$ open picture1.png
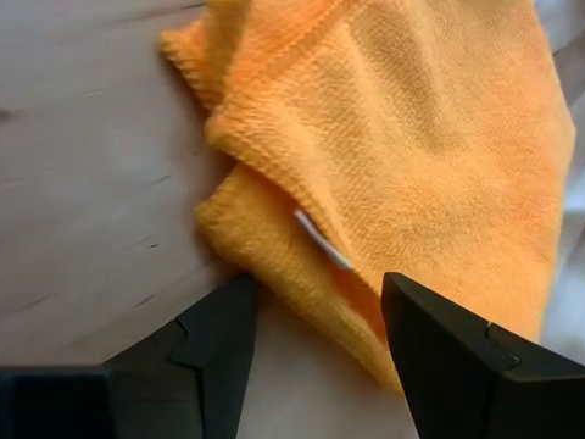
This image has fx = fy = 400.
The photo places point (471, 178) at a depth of 171 mm.
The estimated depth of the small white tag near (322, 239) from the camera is 110 mm.
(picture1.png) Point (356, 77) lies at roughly 125 mm from the camera.
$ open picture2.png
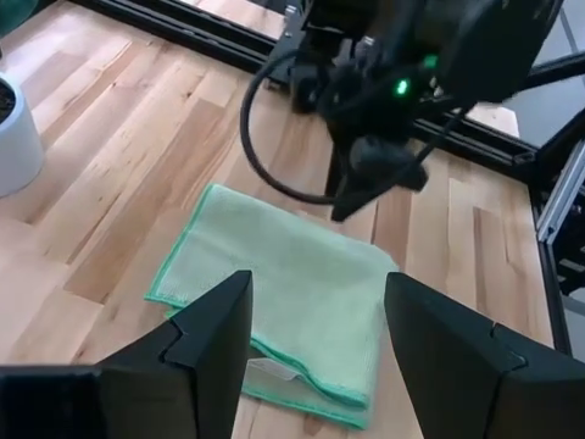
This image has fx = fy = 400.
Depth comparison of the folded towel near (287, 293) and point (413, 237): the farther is point (413, 237).
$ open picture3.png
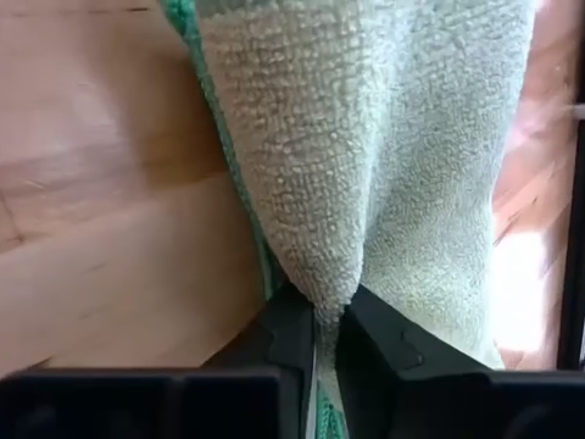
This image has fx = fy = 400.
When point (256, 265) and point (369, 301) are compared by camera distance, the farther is point (256, 265).
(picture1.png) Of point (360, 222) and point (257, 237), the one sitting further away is point (360, 222).
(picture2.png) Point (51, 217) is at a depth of 368 mm.
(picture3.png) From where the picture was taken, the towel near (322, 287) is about 91 mm away.
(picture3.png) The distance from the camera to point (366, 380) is 69 mm.
